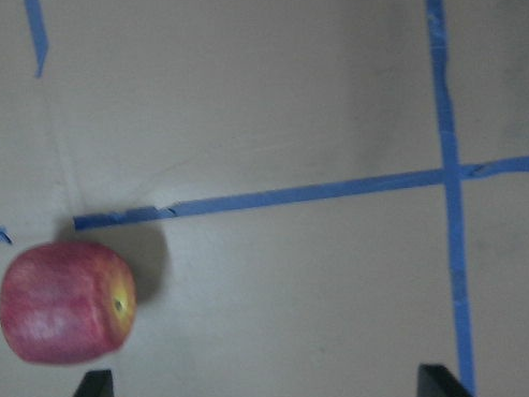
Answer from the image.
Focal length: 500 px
Q: Quick check: width of the red apple?
A: ~7.8cm
